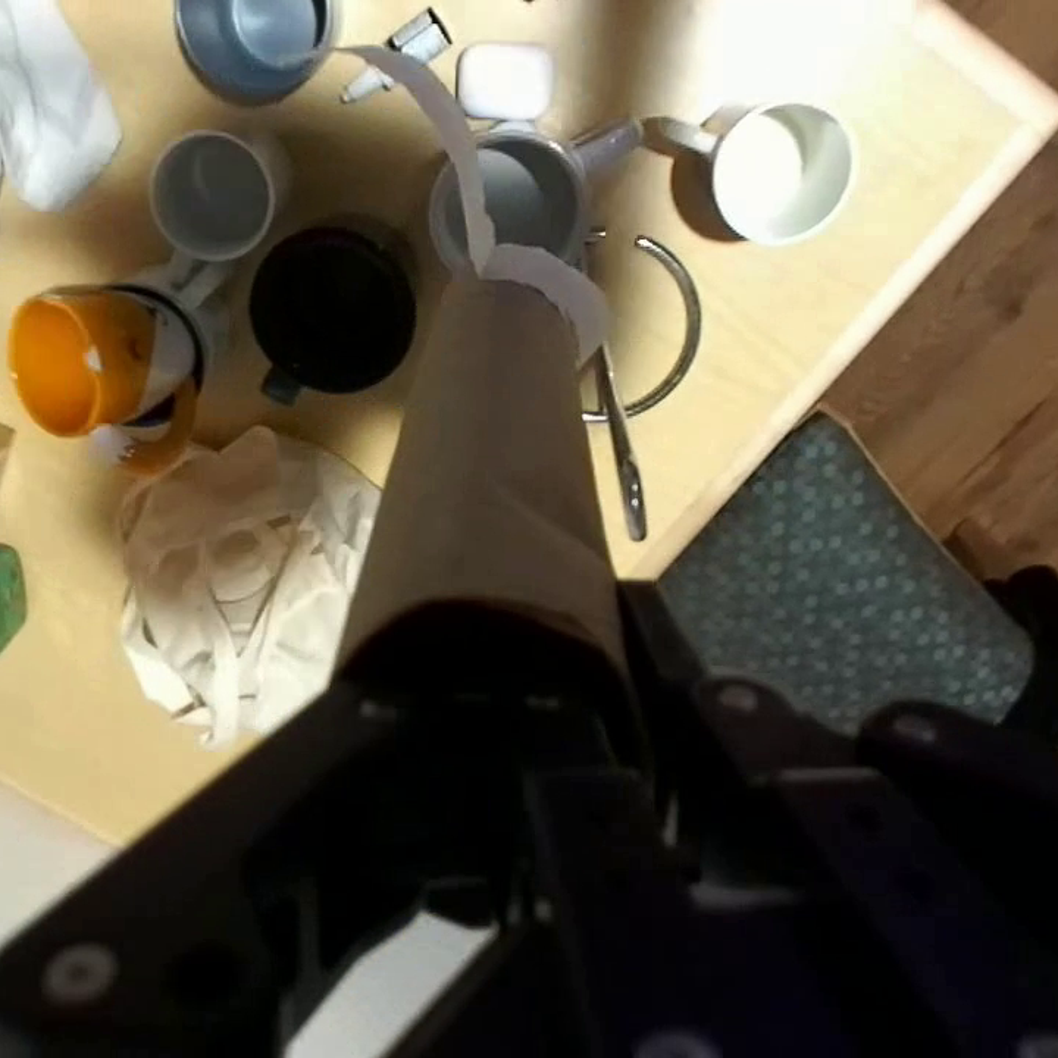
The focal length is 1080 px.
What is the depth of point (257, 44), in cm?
65.4
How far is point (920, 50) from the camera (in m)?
0.641
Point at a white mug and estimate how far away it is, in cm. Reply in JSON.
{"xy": [776, 149], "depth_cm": 63.0}
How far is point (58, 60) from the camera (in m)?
0.682
